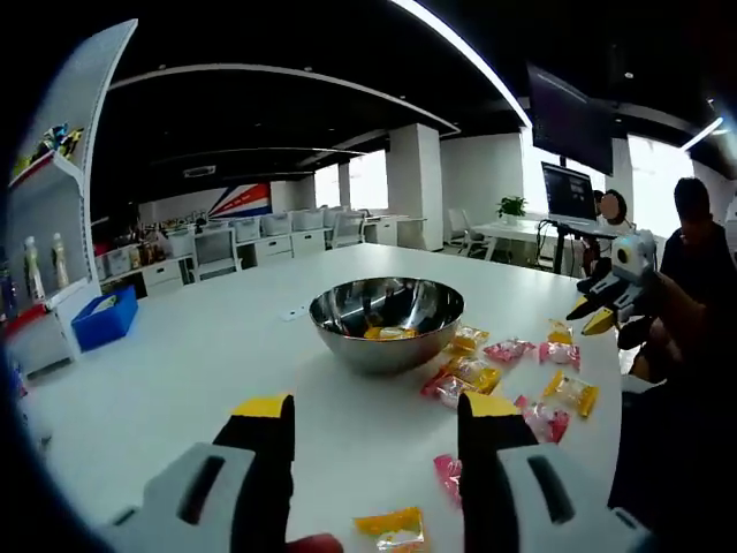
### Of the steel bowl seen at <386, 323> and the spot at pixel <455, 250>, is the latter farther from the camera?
Yes

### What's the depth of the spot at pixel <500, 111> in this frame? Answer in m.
The spot at pixel <500, 111> sits about 3.093 m away.

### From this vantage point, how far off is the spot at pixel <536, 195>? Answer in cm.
That's 357.5 cm.

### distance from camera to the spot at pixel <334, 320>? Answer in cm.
The depth is 33.8 cm.

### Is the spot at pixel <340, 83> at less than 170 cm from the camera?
No

